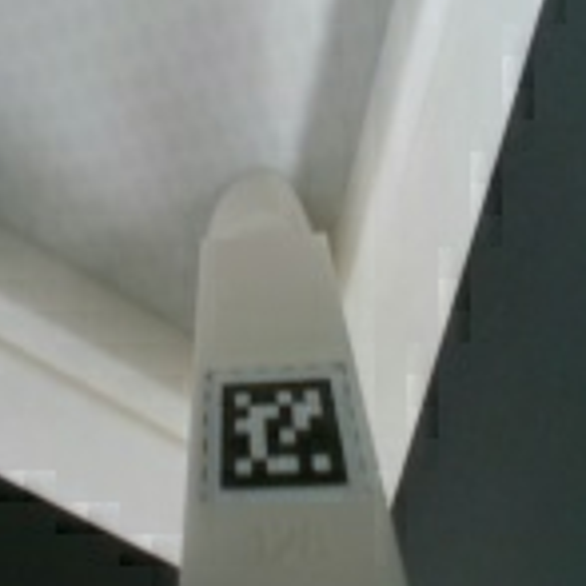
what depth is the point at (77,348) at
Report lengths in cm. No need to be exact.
roughly 16 centimeters
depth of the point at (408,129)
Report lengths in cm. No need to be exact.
roughly 16 centimeters
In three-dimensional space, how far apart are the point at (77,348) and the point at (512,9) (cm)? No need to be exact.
roughly 12 centimeters
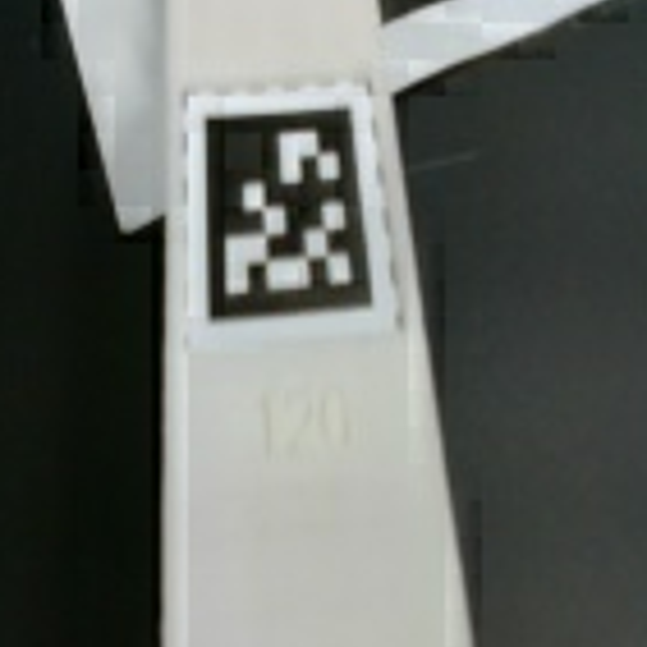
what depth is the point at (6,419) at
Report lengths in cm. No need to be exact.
roughly 11 centimeters
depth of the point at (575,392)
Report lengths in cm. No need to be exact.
roughly 13 centimeters
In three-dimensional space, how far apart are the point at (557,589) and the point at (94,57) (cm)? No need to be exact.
roughly 10 centimeters
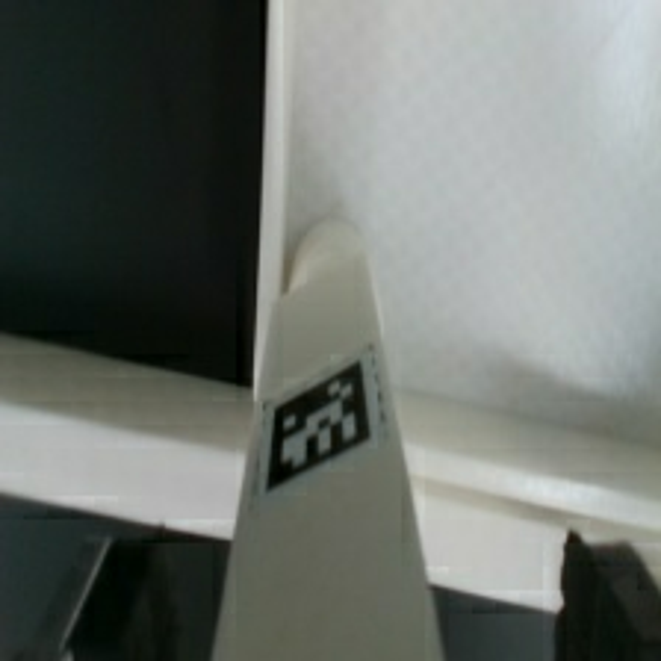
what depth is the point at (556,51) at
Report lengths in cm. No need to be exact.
roughly 16 centimeters
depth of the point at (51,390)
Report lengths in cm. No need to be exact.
roughly 16 centimeters
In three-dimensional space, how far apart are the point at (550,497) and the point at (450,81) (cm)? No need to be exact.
roughly 9 centimeters
